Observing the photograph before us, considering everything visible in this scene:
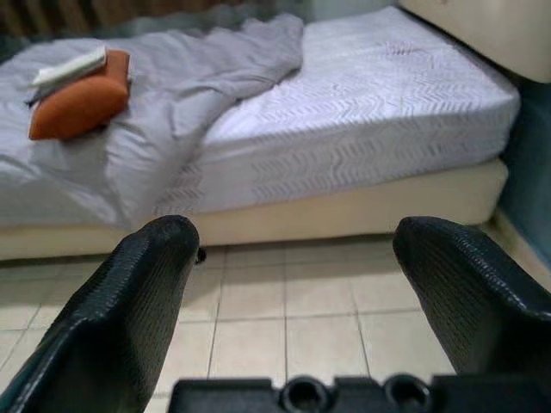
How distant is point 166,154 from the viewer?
77.5cm

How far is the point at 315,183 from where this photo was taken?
0.863m

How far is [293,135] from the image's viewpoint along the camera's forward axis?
0.802m

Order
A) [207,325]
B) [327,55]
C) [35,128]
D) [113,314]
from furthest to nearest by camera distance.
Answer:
[327,55], [207,325], [35,128], [113,314]

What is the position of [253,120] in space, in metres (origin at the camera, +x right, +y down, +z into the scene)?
(-0.050, -0.196, 0.834)

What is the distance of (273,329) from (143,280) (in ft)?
2.885

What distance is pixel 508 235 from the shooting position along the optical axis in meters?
0.952

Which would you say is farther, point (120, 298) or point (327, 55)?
point (327, 55)

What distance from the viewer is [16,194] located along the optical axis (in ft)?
2.833

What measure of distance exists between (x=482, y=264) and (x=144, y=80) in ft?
4.020

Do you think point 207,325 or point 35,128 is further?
point 207,325

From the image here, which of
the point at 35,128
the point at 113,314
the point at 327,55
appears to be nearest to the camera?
the point at 113,314

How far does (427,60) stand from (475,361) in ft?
3.470

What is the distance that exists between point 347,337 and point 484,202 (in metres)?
0.504

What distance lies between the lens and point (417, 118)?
774 mm

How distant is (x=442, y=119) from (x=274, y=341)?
0.657 meters

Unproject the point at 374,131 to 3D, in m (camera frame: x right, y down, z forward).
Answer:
(0.226, -0.162, 0.789)

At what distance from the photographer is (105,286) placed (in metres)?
0.063

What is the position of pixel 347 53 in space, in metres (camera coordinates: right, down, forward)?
(0.231, -0.472, 1.100)

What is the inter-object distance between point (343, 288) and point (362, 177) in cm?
31.4

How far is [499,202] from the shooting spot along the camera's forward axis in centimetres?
97.9

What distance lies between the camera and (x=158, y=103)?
0.831m
